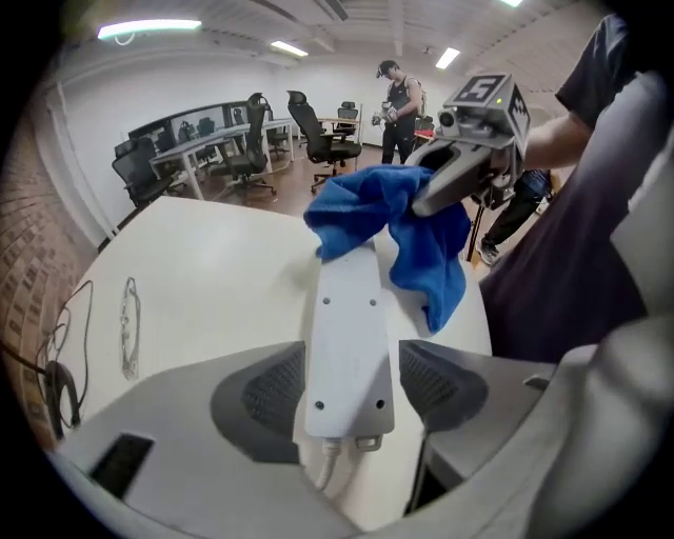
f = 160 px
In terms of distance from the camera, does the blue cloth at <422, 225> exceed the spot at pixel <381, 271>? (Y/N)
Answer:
N.
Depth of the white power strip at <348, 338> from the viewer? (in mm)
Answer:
100 mm.
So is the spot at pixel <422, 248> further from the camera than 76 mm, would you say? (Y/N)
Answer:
Y.
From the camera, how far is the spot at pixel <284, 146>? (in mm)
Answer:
2801 mm.
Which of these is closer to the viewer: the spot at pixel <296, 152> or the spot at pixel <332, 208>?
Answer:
The spot at pixel <332, 208>.
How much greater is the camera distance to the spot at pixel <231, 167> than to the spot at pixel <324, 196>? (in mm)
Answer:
1093 mm.
